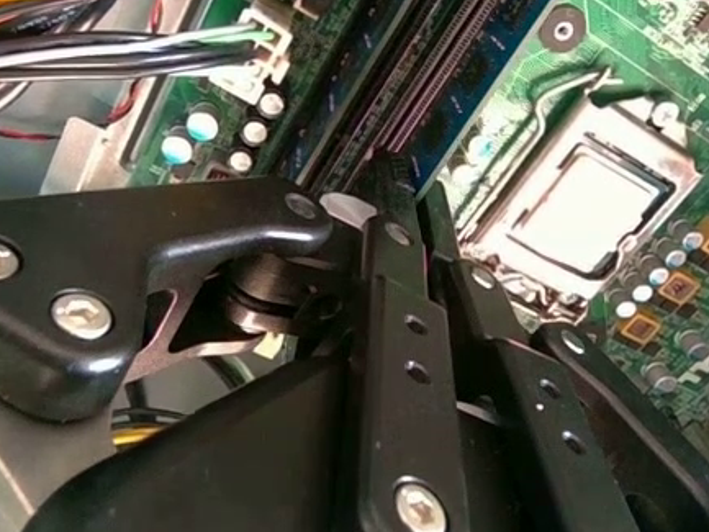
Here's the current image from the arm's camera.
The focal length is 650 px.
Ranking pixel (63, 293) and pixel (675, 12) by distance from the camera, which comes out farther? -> pixel (675, 12)
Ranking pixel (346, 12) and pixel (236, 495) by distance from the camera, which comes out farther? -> pixel (346, 12)
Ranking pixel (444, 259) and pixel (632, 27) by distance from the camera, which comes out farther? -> pixel (632, 27)
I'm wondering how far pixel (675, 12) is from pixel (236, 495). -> 15.9 cm
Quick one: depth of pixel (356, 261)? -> 12.2 cm
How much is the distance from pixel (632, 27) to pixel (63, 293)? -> 15.2 cm
